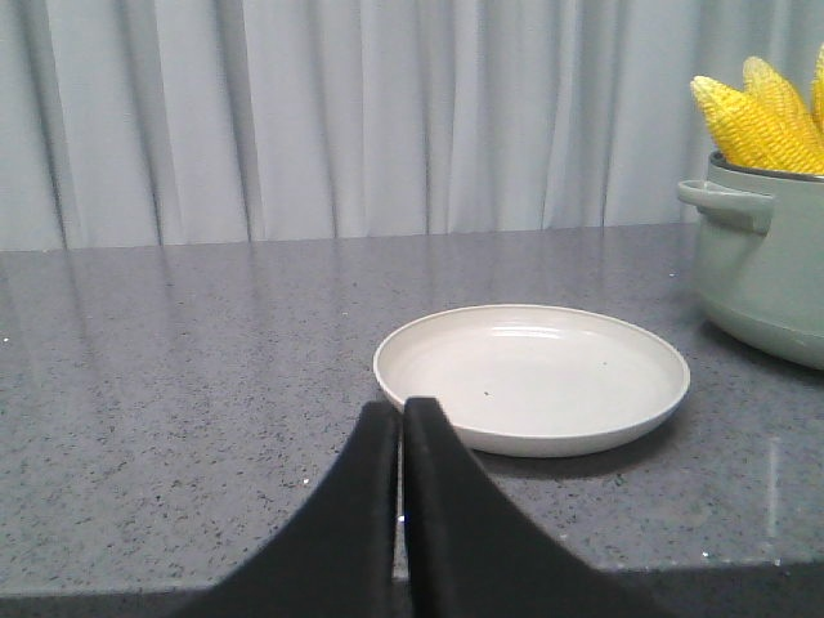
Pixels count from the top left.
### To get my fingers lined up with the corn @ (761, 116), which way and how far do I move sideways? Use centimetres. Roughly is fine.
Around 27 cm to the right.

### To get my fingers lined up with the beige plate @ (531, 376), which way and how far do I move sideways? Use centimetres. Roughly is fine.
Around 10 cm to the right.

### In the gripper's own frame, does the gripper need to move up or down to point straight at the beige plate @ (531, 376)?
It's down.

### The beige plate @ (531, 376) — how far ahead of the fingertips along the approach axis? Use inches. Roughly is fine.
11 in more.

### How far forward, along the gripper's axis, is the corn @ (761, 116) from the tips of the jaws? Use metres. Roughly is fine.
0.36 m.

